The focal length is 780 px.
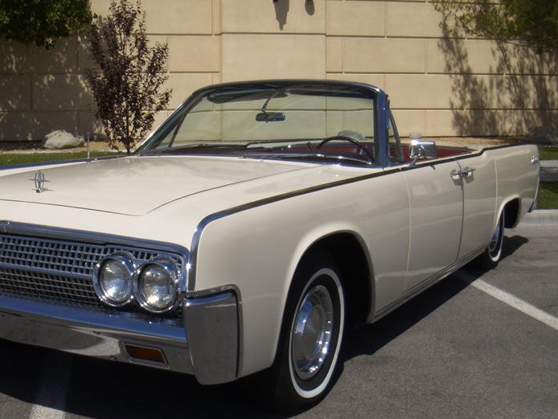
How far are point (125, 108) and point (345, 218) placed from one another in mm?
7550

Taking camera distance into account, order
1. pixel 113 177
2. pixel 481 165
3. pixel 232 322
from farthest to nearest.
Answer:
pixel 481 165 > pixel 113 177 > pixel 232 322

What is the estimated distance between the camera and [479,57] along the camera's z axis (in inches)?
759

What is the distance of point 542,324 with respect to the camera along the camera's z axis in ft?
16.8

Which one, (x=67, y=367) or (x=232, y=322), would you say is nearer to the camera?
(x=232, y=322)

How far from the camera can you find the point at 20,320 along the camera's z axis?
10.3 ft

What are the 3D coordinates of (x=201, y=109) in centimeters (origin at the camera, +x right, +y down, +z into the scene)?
(-51, -65, 503)

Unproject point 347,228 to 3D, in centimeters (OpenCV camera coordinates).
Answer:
(32, 9, 364)

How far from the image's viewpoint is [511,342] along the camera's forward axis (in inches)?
187

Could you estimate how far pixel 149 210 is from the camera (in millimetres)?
3067

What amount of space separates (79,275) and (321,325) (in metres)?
1.26

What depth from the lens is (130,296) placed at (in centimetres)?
292

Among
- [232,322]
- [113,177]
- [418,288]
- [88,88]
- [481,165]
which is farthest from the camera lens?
[88,88]

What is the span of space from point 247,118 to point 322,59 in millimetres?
12890

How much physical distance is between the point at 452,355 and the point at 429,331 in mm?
442

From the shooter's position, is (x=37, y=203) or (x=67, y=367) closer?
(x=37, y=203)

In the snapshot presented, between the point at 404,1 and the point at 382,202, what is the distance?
1543 cm

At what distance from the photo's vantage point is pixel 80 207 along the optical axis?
3.19 m

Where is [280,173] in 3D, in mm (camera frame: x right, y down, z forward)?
(5, -182, 3896)

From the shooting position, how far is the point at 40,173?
378 cm

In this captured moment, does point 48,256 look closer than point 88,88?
Yes

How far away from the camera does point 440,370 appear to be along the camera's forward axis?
423cm

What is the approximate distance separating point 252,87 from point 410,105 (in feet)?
47.4
